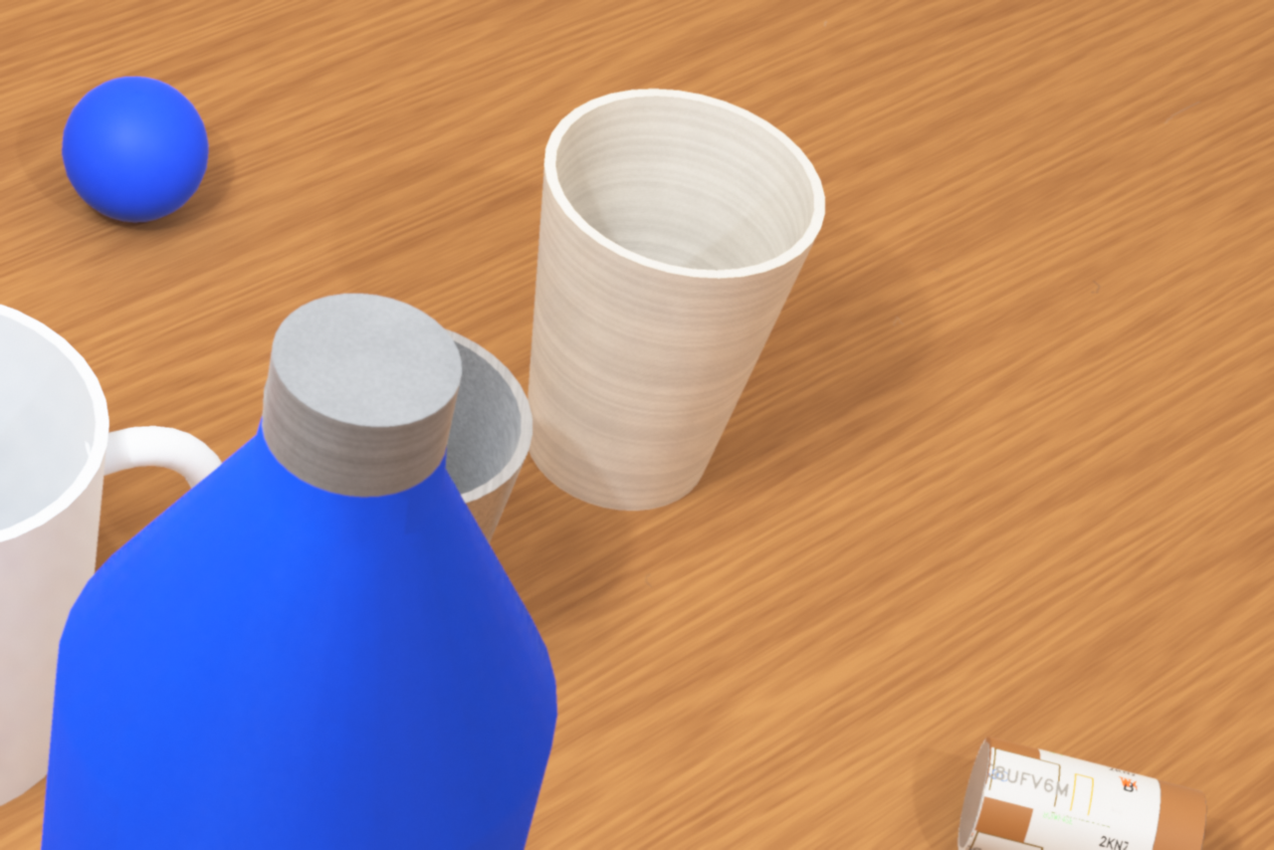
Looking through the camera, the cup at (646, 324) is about 83.2 centimeters away.
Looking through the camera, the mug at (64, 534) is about 72.2 centimeters away.
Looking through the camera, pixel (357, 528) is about 47.6 centimeters away.
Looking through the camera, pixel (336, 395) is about 46.4 centimeters away.
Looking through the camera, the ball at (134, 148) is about 91.3 centimeters away.
